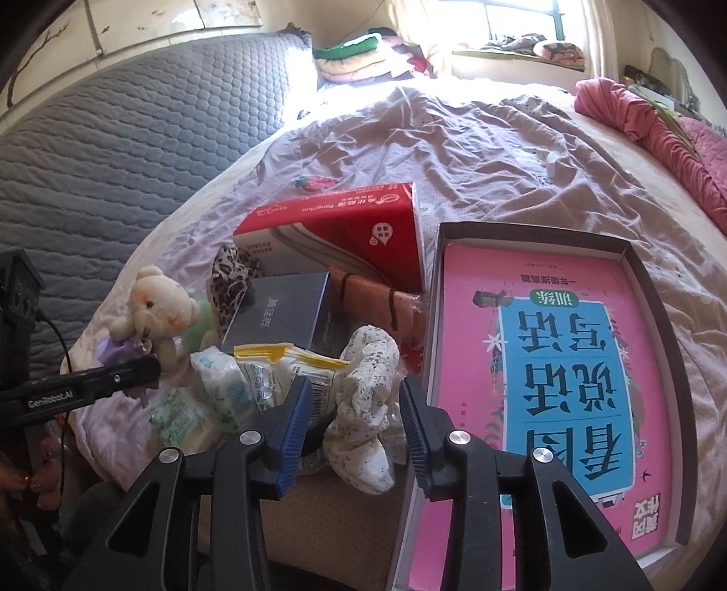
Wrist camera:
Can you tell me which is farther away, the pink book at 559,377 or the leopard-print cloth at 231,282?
the leopard-print cloth
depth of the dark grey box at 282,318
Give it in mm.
roughly 192 millimeters
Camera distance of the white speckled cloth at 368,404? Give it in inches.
roughly 5.1 inches
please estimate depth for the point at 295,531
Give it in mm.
roughly 140 millimeters
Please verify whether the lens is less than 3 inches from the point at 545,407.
no
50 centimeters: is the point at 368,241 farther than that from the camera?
no
